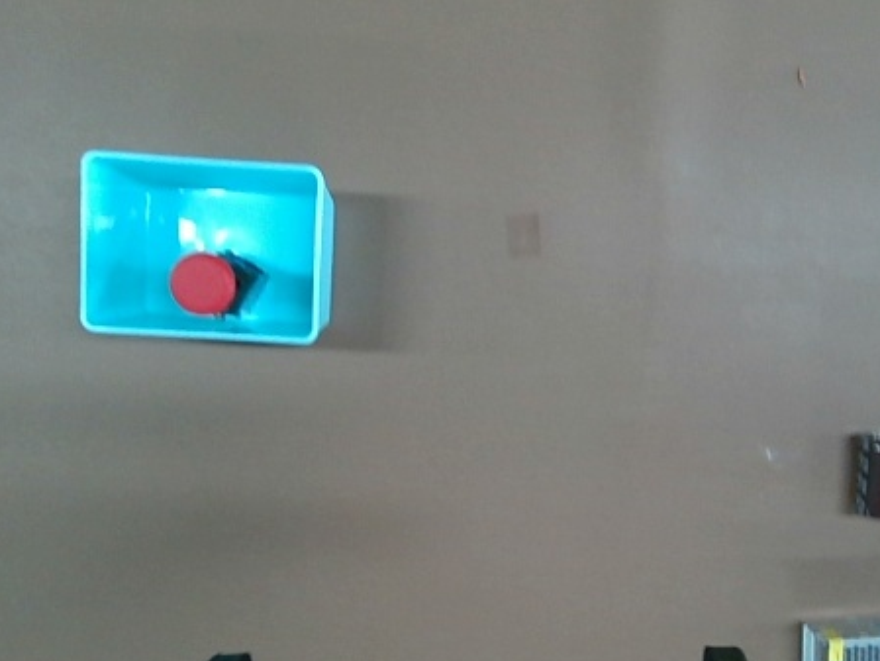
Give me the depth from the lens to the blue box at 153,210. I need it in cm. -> 52.5 cm.
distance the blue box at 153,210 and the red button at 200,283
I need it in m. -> 0.111 m.
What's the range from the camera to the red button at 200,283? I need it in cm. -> 45.6 cm.
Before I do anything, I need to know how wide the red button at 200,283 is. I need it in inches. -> 1.5 in.
